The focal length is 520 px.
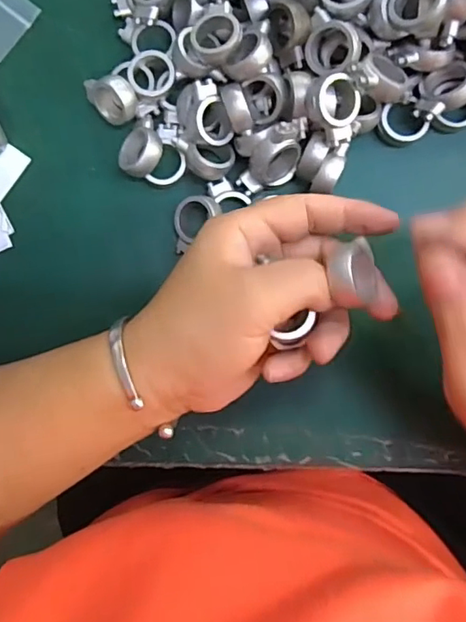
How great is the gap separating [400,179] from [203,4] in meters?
0.142

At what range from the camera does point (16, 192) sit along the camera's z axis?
27.6 cm

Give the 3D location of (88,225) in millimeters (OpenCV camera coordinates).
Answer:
(-84, -50, 288)

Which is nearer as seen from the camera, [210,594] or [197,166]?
[210,594]

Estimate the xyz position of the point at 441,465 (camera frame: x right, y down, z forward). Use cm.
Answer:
(10.5, 7.7, 29.4)

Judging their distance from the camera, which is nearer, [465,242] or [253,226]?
[465,242]

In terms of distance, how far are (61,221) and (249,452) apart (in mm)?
163

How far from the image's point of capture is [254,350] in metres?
0.212

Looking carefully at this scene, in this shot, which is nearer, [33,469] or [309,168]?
[33,469]

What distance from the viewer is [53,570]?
0.209 m

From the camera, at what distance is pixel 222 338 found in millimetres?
205

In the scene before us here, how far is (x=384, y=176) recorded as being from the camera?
286mm

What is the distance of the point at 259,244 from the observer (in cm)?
23.1

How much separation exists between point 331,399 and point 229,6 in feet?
0.696

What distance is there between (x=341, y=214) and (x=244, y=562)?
0.150 meters

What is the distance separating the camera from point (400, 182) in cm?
28.6

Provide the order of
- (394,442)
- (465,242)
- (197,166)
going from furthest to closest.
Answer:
(394,442) → (197,166) → (465,242)

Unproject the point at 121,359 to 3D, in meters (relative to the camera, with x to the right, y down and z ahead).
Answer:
(-0.048, 0.020, 0.220)

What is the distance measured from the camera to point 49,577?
203 mm

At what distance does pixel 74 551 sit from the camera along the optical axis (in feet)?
0.730

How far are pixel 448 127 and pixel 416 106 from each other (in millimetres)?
21

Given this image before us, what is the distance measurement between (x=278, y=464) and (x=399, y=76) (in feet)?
0.687

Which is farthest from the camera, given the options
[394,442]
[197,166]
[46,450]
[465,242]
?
[394,442]
